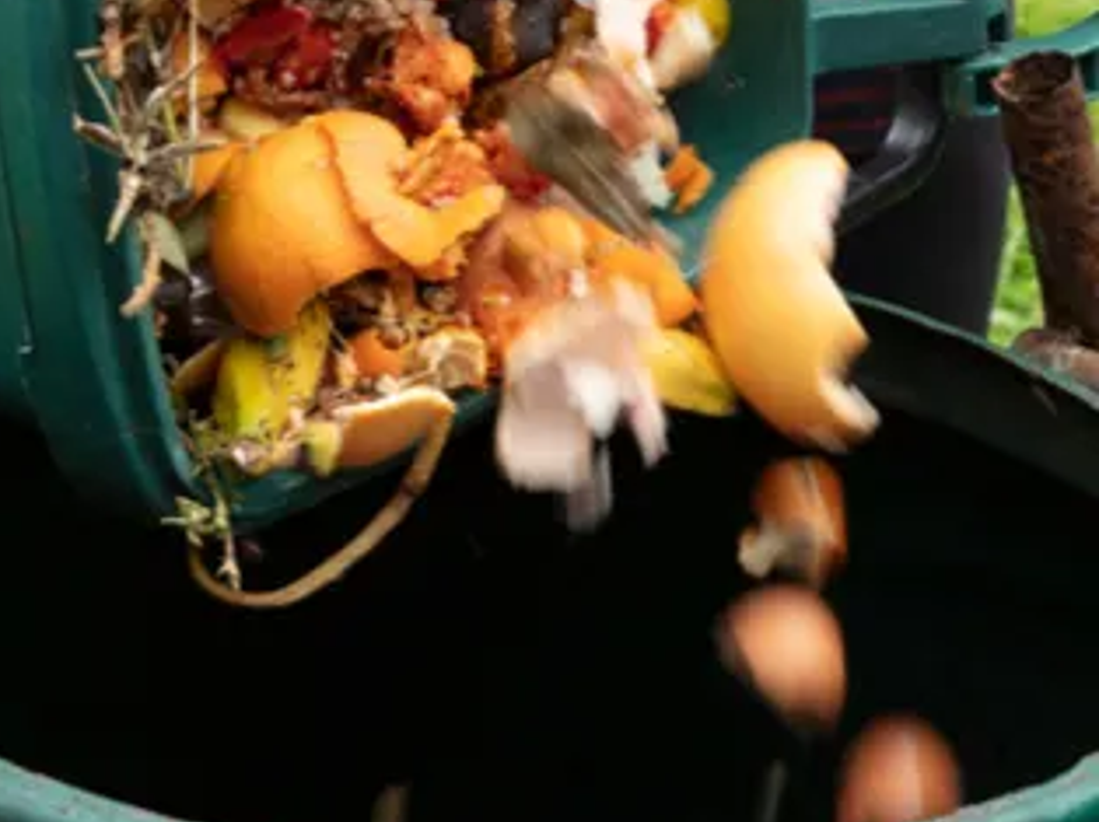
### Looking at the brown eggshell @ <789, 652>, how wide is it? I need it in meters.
0.03 metres

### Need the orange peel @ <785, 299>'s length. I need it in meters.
0.08 metres

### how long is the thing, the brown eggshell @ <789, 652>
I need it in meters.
0.05 metres

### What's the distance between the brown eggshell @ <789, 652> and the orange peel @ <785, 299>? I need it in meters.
0.19 metres

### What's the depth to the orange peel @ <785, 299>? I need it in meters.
1.23 metres

